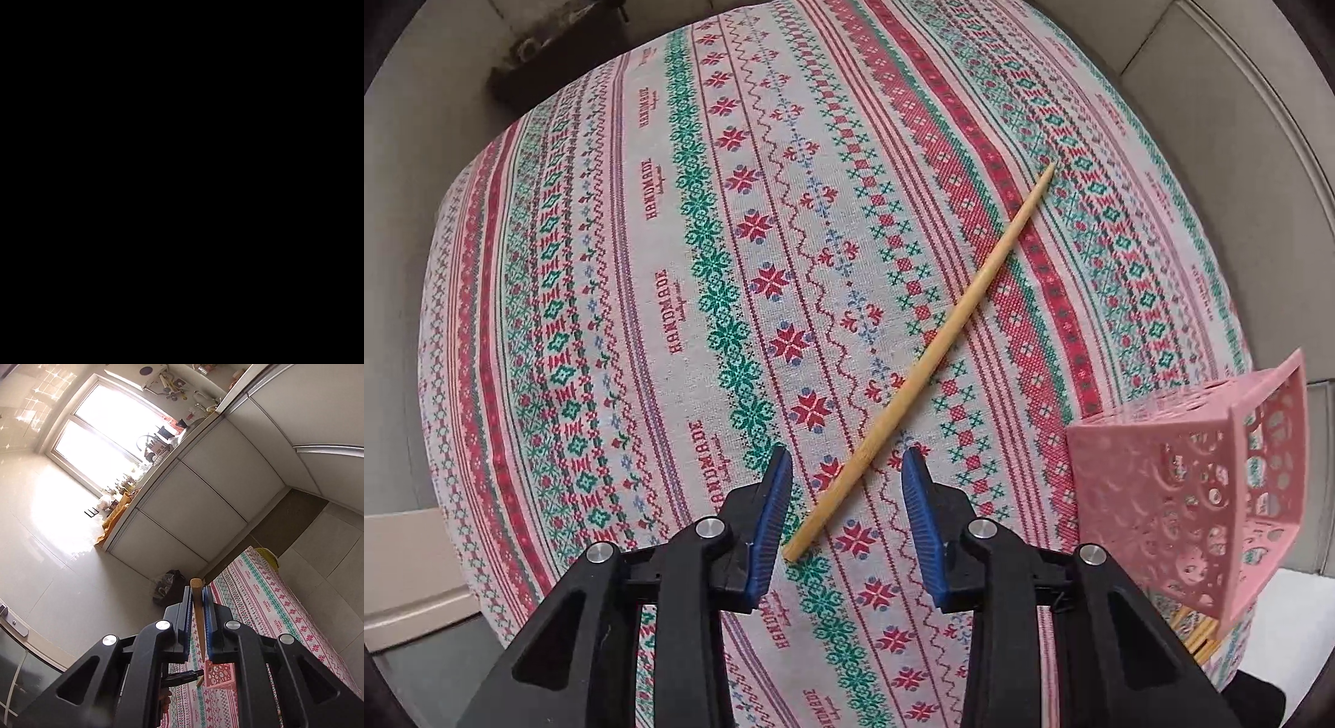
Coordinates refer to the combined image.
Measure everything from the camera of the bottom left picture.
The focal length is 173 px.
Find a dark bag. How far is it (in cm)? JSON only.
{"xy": [170, 588], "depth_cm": 100.4}
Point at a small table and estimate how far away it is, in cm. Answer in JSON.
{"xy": [271, 604], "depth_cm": 39.6}
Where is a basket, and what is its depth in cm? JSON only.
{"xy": [219, 673], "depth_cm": 30.0}
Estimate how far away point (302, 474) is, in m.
0.717
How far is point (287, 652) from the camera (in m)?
0.058
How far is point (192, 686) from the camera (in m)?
0.391
